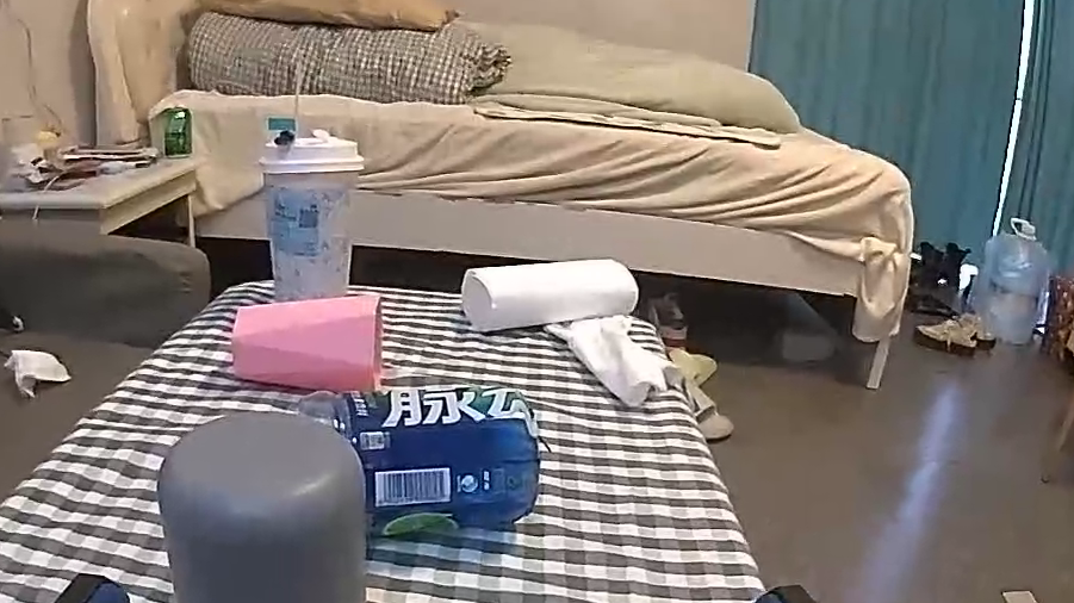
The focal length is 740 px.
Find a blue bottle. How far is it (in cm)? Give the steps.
Pixel: (457, 466)
Edges: (421, 386), (428, 515)
Apparent size = √((428 - 421)² + (515 - 386)²) = 129 px
Physical size ≈ 6.1 cm
Depth = focal length × physical size / apparent size = 740 × 6.1 / 129 = 35.0 cm
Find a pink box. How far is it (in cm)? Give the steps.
Pixel: (308, 341)
Edges: (232, 347), (380, 343)
Apparent size = √((380 - 232)² + (347 - 343)²) = 148 px
Physical size ≈ 9.8 cm
Depth = focal length × physical size / apparent size = 740 × 9.8 / 148 = 49.0 cm
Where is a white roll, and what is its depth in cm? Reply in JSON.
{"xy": [548, 293], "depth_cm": 59.3}
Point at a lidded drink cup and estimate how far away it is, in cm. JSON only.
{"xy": [310, 228], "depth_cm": 57.1}
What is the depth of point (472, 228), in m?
1.71
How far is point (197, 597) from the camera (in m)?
0.22
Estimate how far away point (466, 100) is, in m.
1.88
